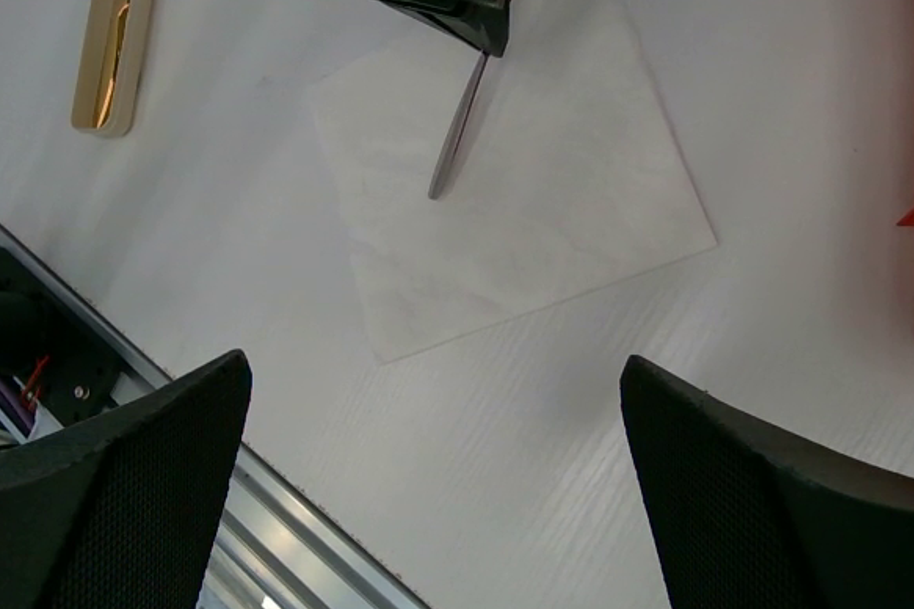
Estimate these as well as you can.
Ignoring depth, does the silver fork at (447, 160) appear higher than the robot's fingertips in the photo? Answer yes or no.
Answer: Yes
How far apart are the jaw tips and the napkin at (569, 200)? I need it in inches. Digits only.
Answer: 8.3
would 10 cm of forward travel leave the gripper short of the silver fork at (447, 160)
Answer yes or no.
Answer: Yes
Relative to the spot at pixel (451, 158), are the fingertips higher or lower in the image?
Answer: Lower
